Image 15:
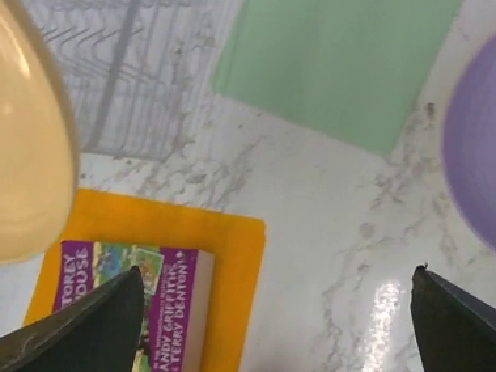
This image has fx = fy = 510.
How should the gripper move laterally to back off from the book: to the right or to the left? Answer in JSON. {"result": "right"}
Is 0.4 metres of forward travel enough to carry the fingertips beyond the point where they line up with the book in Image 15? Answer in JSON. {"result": true}
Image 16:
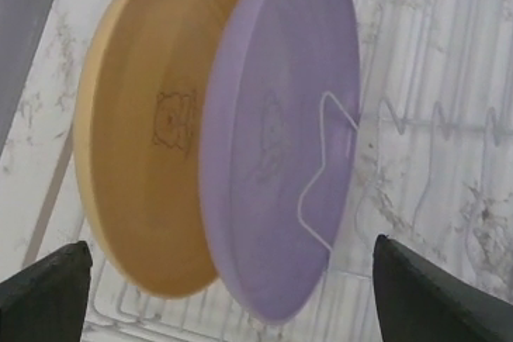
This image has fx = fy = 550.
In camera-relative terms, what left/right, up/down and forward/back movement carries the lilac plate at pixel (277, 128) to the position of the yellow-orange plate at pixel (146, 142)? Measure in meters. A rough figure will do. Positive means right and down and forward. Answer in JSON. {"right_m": -0.07, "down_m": 0.01, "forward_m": 0.02}
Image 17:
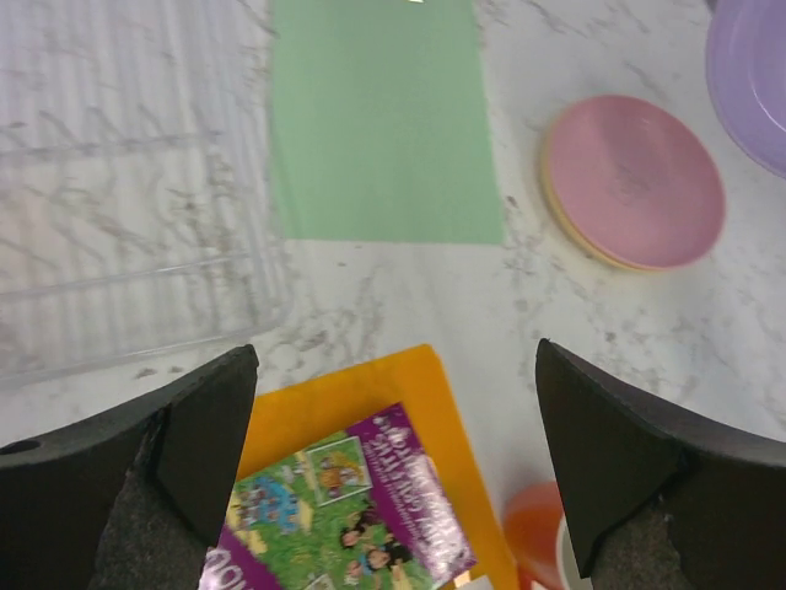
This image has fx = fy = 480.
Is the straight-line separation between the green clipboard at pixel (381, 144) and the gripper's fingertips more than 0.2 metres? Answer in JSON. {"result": true}
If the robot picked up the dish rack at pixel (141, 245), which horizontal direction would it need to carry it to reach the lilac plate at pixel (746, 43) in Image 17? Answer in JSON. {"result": "right"}
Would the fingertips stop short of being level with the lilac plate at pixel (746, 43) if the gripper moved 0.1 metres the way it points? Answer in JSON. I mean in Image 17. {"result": true}
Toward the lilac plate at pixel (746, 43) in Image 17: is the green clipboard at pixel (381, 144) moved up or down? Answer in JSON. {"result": "up"}
